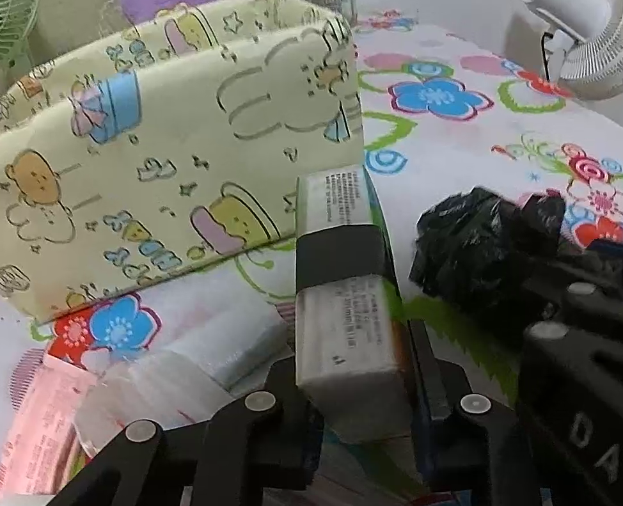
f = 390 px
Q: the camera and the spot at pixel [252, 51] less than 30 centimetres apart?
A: yes
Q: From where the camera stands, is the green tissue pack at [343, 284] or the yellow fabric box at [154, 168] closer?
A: the green tissue pack
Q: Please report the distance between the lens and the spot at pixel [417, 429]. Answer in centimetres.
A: roughly 7.8 centimetres
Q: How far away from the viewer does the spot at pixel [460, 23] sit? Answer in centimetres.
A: roughly 62.4 centimetres
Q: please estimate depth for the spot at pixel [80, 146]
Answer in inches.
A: roughly 4.8 inches
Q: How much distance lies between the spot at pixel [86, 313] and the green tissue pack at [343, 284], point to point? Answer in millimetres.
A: roughly 153 millimetres
